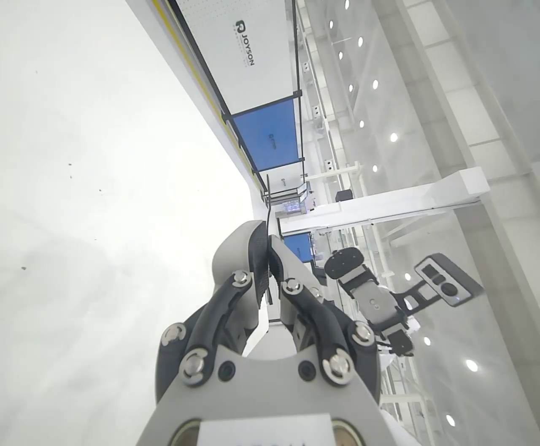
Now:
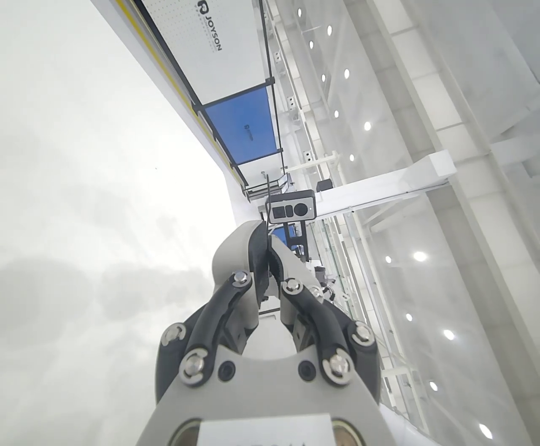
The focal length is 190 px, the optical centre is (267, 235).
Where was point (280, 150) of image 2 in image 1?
[302, 159]
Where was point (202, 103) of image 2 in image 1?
[231, 113]
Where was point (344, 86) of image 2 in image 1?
[371, 96]
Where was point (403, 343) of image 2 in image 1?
[419, 367]
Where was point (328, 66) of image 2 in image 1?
[356, 77]
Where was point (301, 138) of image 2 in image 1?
[323, 146]
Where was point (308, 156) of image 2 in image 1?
[329, 165]
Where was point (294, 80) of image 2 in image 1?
[321, 89]
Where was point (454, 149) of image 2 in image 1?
[488, 166]
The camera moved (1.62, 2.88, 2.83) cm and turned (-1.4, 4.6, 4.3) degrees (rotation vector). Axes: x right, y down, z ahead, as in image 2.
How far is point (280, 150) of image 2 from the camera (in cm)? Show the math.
Same point in image 1: (302, 159)
Lens distortion: small
With the camera's turn undone = (302, 159) rotated by (1.4, -4.6, -4.3) degrees = (281, 153)
Shift in y = 153 - 150 = 3 px, too small to triangulate
Estimated depth ≈ 304.7 cm
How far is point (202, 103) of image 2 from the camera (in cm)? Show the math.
Same point in image 1: (231, 113)
Lens distortion: small
With the camera's turn undone = (231, 113) rotated by (1.4, -4.6, -4.3) degrees = (205, 107)
Shift in y = 107 - 103 = 4 px, too small to triangulate
Estimated depth ≈ 220.5 cm
